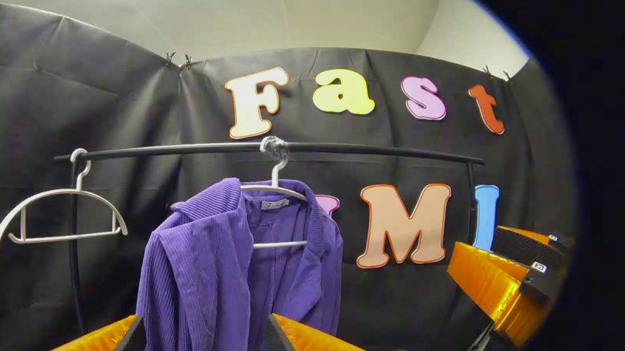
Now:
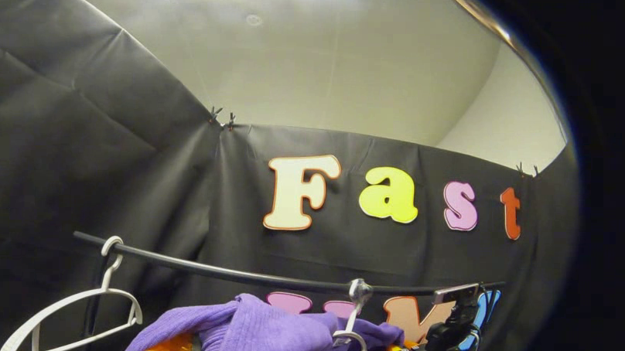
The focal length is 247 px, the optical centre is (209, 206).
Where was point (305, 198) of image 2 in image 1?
[261, 106]
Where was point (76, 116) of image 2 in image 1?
[43, 86]
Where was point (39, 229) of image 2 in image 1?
[33, 173]
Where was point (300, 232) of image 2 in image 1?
[263, 137]
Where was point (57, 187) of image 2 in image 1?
[41, 139]
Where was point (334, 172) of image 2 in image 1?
[283, 80]
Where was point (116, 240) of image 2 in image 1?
[80, 151]
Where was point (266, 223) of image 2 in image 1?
[232, 134]
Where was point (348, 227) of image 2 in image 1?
[307, 124]
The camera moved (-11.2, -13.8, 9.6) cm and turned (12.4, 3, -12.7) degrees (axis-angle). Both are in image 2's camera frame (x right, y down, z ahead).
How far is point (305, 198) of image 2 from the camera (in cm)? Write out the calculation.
Same point in image 1: (261, 106)
Lens distortion: too large to triangulate
Depth by eye ≈ 79.0 cm
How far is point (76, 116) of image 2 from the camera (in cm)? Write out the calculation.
Same point in image 1: (43, 86)
Lens distortion: too large to triangulate
Depth by eye ≈ 48.1 cm
